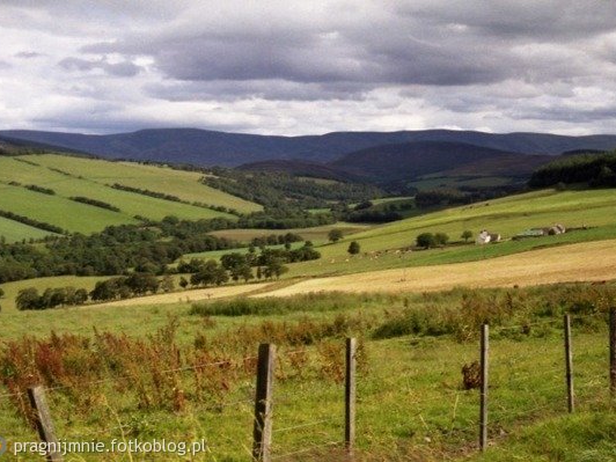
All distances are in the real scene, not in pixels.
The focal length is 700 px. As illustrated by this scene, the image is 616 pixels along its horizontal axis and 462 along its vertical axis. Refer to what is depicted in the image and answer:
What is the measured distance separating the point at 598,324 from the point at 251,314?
17.3 meters

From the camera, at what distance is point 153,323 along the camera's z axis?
31.8 metres

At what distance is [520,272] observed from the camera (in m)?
51.9

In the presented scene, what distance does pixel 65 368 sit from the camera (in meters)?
17.1

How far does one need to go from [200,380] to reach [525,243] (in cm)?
6208

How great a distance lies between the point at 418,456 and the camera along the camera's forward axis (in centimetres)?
963

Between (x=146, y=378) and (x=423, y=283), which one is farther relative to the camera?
(x=423, y=283)

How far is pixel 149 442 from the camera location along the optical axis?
1018 centimetres

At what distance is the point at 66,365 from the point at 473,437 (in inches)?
414

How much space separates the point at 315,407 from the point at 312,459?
3.64m

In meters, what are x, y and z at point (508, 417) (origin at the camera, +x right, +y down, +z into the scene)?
(3.69, 3.42, 12.70)

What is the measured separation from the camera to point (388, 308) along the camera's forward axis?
114 ft

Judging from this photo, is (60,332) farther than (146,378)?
Yes

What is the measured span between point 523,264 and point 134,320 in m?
35.4

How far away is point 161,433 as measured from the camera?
38.7 ft

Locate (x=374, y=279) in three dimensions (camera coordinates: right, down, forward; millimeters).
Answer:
(5811, 4248, 60575)

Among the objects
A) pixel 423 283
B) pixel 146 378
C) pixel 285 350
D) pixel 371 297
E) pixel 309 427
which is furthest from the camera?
pixel 423 283

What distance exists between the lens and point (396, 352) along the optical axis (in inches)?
876

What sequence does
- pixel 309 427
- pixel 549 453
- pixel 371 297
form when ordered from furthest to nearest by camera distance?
pixel 371 297 > pixel 309 427 > pixel 549 453

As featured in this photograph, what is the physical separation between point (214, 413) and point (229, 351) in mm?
7290

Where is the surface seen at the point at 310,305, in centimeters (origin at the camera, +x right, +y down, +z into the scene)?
(15, 388, 3641)

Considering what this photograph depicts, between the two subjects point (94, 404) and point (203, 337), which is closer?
point (94, 404)

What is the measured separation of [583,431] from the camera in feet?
31.6
